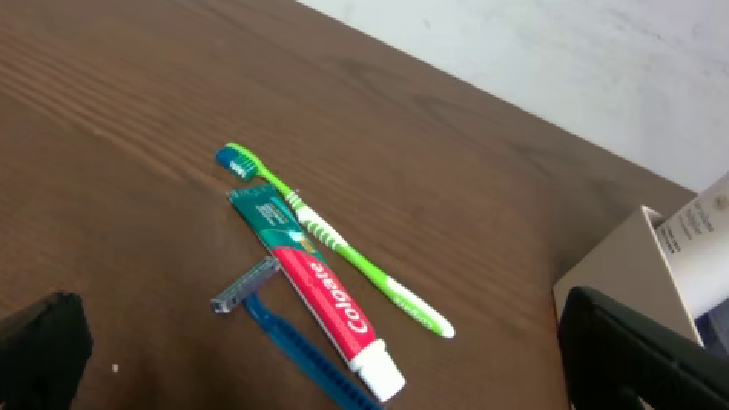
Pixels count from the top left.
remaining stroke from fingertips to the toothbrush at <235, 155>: 22.4 cm
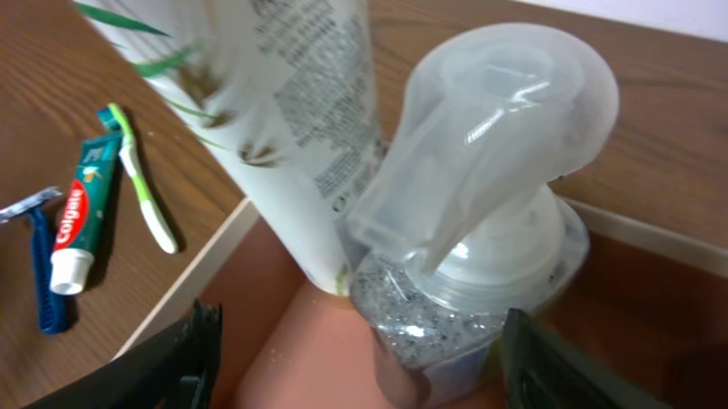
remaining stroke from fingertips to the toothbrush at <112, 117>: 24.5 cm
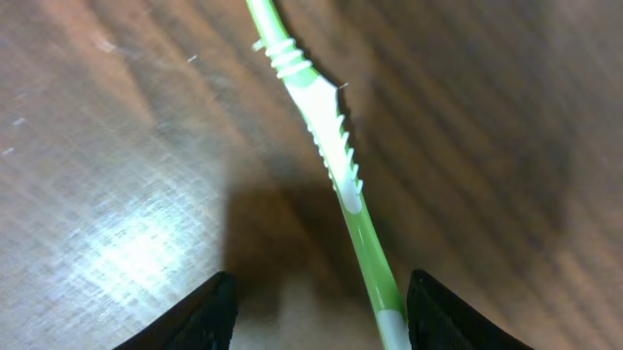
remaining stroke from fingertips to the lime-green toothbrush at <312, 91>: 2.4 cm
